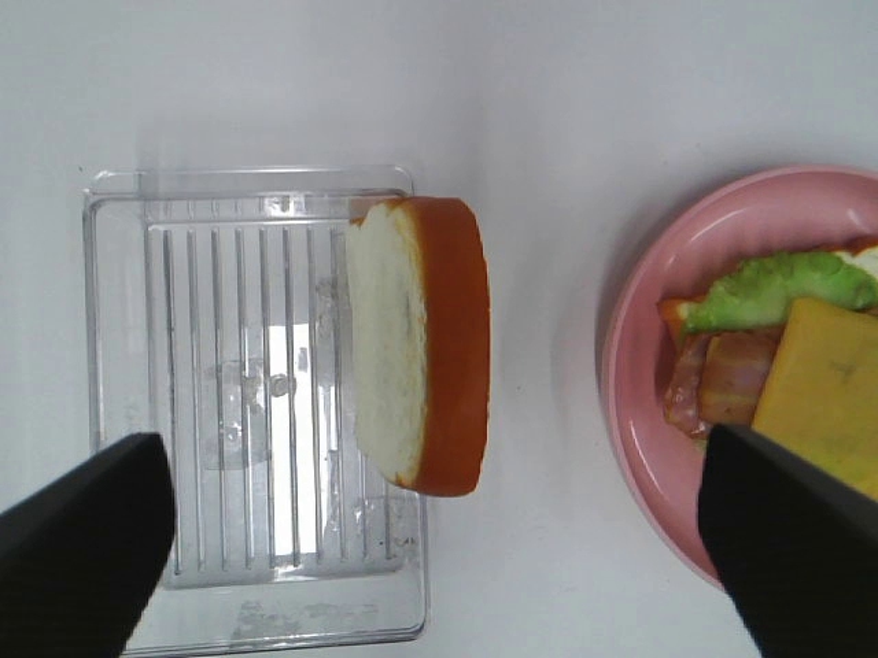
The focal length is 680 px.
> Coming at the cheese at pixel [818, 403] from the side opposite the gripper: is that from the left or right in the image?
right
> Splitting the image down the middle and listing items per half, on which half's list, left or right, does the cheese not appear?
left
